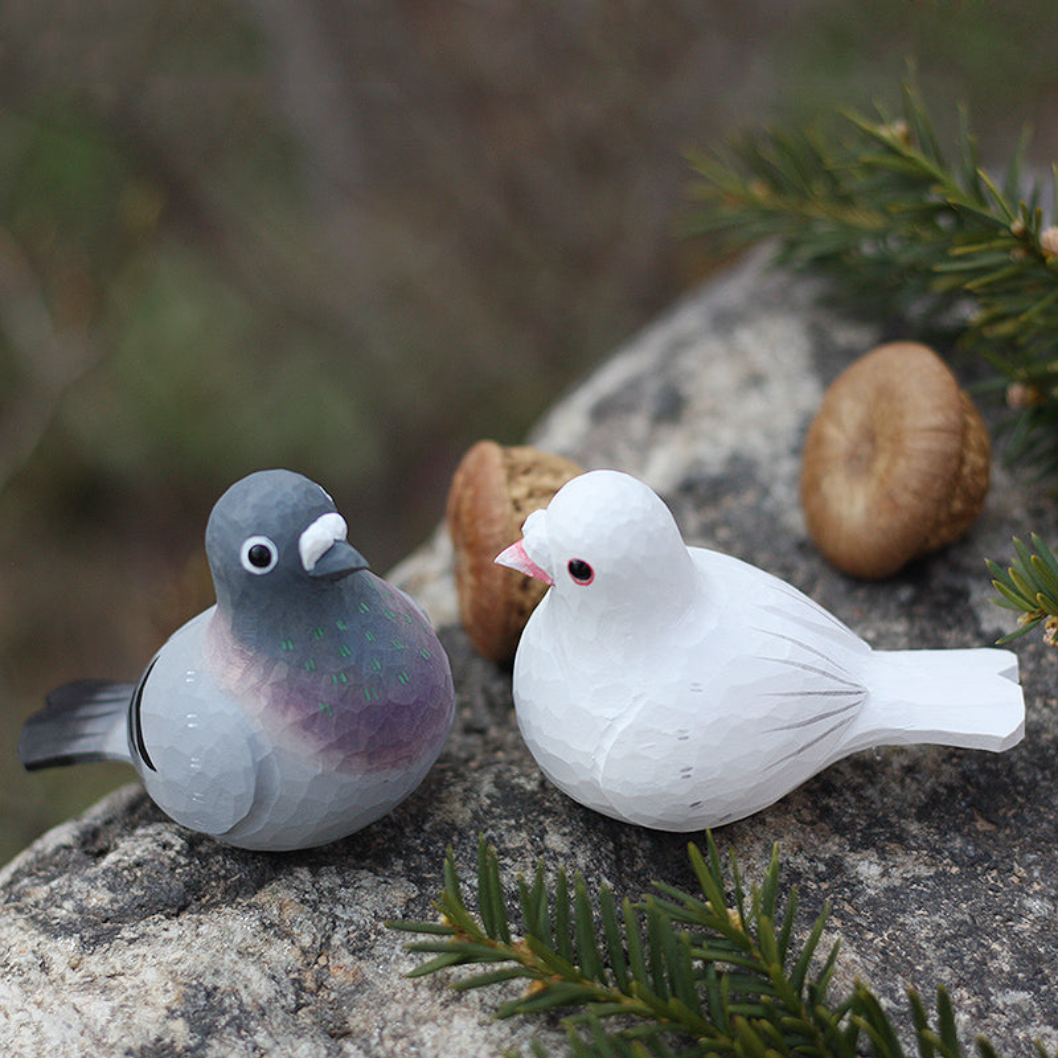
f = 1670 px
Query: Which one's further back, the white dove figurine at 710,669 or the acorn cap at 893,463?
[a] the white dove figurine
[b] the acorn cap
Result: b
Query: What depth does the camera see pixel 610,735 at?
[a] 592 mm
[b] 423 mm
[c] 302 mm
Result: c
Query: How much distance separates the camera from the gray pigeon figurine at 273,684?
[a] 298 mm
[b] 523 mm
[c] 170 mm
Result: a
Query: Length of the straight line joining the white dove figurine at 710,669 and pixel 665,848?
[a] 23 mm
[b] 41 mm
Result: b
